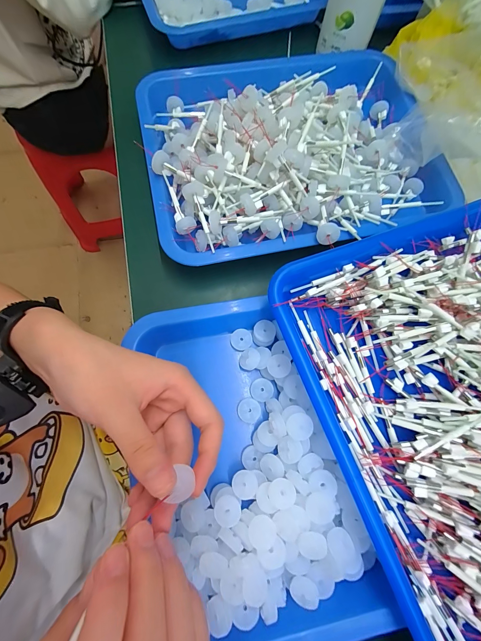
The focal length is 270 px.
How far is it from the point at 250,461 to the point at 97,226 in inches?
40.97

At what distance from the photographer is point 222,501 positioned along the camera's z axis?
21.4 cm

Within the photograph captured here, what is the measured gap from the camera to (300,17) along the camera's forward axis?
1.307 ft

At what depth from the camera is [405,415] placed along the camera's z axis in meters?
0.216

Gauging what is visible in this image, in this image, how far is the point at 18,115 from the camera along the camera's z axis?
0.600 m

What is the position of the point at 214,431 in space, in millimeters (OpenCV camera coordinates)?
(-17, 70, 172)

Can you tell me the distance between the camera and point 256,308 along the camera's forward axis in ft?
0.837

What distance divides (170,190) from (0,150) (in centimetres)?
147.9

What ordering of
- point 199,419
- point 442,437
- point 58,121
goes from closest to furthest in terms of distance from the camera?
point 199,419 → point 442,437 → point 58,121

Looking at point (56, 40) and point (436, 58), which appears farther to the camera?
point (56, 40)

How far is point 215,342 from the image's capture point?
272 mm

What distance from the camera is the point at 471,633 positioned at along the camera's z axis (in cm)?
18.1

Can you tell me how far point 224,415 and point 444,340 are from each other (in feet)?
0.632

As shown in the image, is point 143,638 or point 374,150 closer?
point 143,638

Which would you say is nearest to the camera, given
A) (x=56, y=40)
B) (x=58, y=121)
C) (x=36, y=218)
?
(x=56, y=40)

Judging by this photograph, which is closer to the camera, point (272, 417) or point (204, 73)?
point (272, 417)

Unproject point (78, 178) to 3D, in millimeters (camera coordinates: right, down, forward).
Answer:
(-703, -611, 1188)

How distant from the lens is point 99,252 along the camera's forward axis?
3.732ft

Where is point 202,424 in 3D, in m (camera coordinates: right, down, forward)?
(-0.024, 0.067, 0.174)

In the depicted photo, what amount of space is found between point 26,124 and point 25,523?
789 mm

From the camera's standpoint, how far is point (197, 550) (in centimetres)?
20.2

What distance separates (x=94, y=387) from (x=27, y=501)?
25.7 cm

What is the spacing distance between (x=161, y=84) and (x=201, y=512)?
0.456 m
